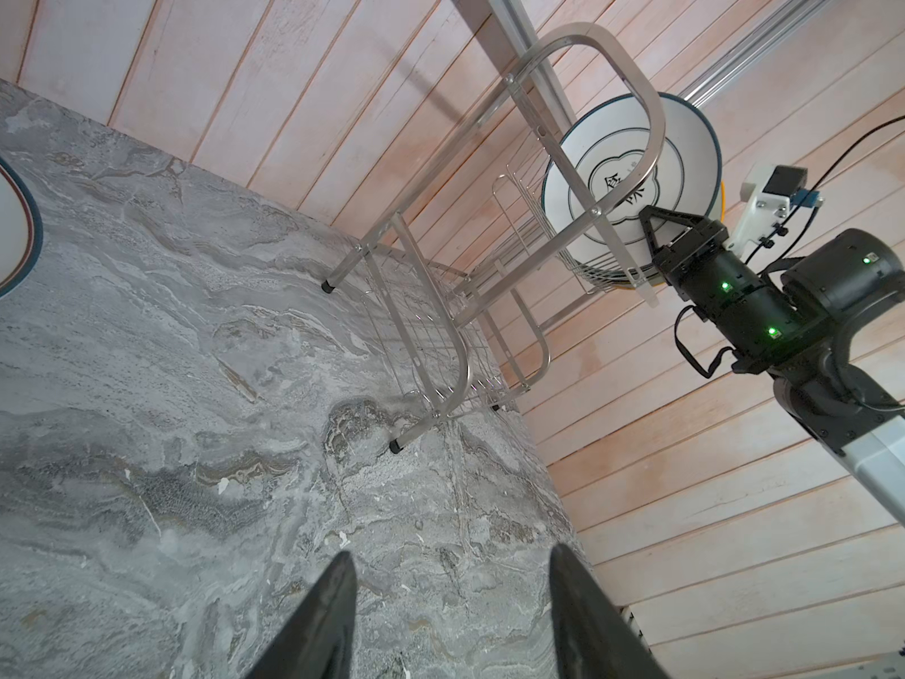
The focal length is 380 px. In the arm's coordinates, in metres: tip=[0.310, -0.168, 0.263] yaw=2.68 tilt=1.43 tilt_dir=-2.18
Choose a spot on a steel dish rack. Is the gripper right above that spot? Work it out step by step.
Steel dish rack: at (625, 58)
Spot straight below the gripper: below the picture
Offset right in the picture ≈ 0.052 m
Offset up in the picture ≈ 0.355 m
Picture right, in the arm's axes = (cos(yaw), sin(yaw)) = (cos(2.68), sin(2.68)) = (-0.895, 0.445)
Picture up, in the arm's axes = (-sin(yaw), cos(yaw)) = (-0.445, -0.895)
Move = offset right · picture right + offset up · picture up = 0.052 · (-0.895, 0.445) + 0.355 · (-0.445, -0.895) = (-0.205, -0.295) m
New position = tip + move = (0.310, -0.168) + (-0.205, -0.295) = (0.105, -0.463) m
Length of the move = √((-0.205)² + (-0.295)²) = 0.359 m
Lined up (within 0.02 m)? 0.359 ≥ 0.02, so no
